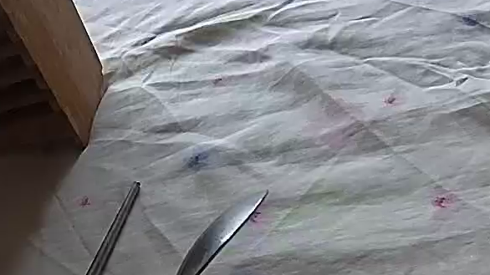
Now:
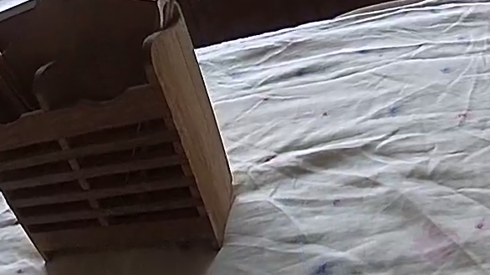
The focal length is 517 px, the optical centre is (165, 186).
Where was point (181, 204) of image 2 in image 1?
[32, 100]
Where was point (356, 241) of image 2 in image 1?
[238, 126]
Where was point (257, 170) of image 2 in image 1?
[132, 54]
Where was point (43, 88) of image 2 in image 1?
out of view
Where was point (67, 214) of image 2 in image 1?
out of view
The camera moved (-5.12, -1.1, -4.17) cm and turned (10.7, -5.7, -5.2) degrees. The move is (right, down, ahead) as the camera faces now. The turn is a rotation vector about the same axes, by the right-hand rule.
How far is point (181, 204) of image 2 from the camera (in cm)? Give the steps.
Same point in image 1: (32, 100)
Lens distortion: too large to triangulate
Depth by eye ~ 31.3 cm
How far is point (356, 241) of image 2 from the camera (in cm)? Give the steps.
Same point in image 1: (238, 126)
Lens distortion: too large to triangulate
Depth by eye ~ 28.6 cm
